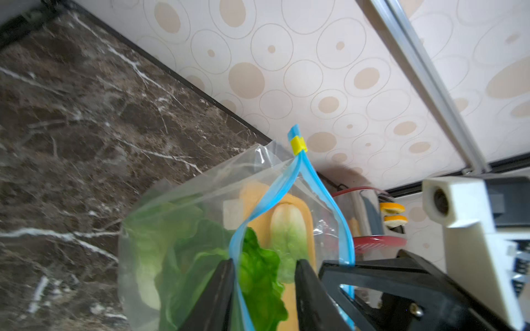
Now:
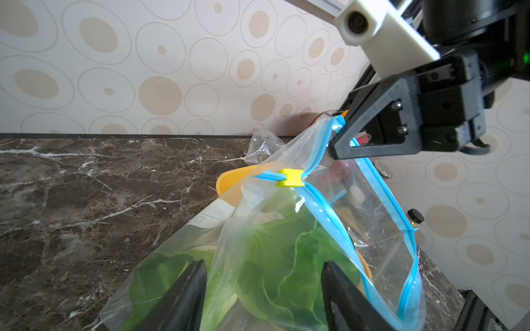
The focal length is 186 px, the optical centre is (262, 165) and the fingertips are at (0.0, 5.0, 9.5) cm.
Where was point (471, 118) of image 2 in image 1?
out of view
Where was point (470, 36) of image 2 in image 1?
out of view
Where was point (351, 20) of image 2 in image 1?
[437, 195]
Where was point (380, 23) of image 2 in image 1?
[465, 222]
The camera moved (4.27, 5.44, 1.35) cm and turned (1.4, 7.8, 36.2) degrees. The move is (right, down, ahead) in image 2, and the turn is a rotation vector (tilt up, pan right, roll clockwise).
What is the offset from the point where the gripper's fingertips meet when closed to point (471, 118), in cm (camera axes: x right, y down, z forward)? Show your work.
Same point in image 1: out of view, so can't triangulate
Estimated depth ~ 14.1 cm
Right of the camera ~ 15.9 cm
Down from the camera ~ -3.3 cm
Offset = (right, down, depth) - fingertips = (15.9, -3.3, 14.1) - (0.0, 5.0, 9.5) = (15.9, -8.3, 4.6) cm
If I closed now, would that point be between the fingertips? no
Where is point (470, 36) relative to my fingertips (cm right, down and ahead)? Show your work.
Same point in image 1: out of view, so can't triangulate
Estimated depth ~ 16.7 cm
Right of the camera ~ 18.7 cm
Down from the camera ~ -10.9 cm
Offset = (right, down, depth) - fingertips = (18.7, -10.9, 16.7) - (0.0, 5.0, 9.5) = (18.7, -15.9, 7.2) cm
If I closed now, would that point be between the fingertips? no
